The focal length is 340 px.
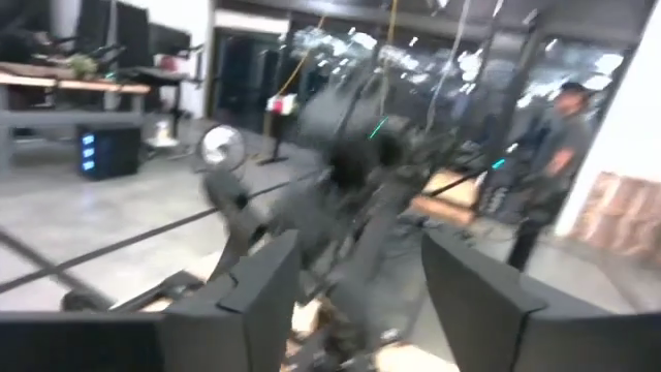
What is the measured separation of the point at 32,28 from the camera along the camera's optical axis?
3027 millimetres

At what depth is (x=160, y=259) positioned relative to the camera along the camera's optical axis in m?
2.227

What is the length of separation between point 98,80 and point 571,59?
14.538 ft

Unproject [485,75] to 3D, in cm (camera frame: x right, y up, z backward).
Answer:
(149.5, 110.4, -324.1)

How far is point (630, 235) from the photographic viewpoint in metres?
4.202

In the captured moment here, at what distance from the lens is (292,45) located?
4064 mm

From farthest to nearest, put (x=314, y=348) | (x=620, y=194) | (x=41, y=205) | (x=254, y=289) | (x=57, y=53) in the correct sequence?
(x=620, y=194), (x=57, y=53), (x=41, y=205), (x=314, y=348), (x=254, y=289)

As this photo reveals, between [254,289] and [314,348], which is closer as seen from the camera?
[254,289]

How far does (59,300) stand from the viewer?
5.634ft

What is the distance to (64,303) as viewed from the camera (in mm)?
591

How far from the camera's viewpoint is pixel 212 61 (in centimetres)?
445.2

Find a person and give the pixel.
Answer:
[559,134]

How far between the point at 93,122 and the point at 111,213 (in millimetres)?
913

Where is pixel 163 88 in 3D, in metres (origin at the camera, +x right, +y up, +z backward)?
(-1.749, 1.044, -3.441)

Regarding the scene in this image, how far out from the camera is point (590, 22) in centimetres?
323.9

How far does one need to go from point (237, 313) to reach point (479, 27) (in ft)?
12.575

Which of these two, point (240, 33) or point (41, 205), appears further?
point (240, 33)

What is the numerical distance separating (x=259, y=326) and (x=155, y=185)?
373.5 cm
